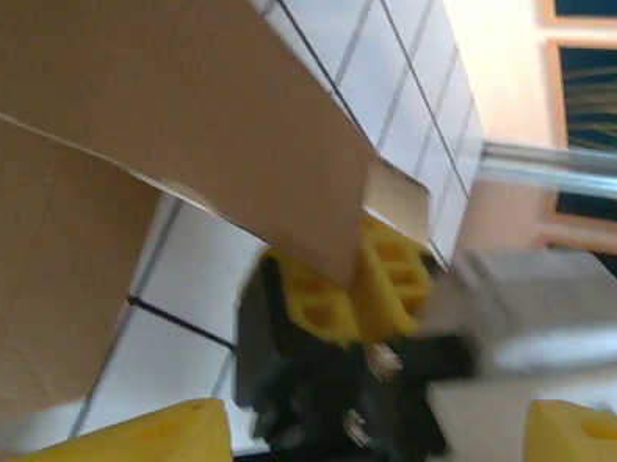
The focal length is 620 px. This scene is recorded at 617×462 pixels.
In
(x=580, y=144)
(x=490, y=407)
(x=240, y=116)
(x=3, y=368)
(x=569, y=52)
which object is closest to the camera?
(x=490, y=407)

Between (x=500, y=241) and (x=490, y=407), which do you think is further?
(x=500, y=241)

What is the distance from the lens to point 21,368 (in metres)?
0.28

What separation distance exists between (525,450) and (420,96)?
54.6 cm

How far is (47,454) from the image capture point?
0.251ft

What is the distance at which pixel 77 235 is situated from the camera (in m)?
0.28

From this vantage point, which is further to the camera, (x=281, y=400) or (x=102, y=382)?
(x=102, y=382)

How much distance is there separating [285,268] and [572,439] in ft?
0.40

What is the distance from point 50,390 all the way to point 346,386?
18.0 centimetres

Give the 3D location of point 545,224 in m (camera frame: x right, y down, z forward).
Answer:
(0.316, -0.008, 0.800)

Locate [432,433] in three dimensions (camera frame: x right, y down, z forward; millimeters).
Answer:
(22, 36, 111)

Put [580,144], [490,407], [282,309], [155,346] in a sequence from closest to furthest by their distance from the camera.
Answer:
[490,407] < [282,309] < [155,346] < [580,144]

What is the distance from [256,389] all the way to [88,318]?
142mm

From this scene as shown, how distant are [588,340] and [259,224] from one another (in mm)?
80

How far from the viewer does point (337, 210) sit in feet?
0.61

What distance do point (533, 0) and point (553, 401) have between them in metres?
0.57

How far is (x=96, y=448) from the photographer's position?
0.08 m

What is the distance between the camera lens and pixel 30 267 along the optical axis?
268 millimetres

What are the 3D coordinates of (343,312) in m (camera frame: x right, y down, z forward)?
(0.011, 0.024, 0.182)

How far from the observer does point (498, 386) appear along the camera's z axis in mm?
108

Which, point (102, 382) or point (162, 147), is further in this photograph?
point (102, 382)

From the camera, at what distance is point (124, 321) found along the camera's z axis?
32.1 centimetres

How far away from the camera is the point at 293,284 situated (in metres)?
0.19
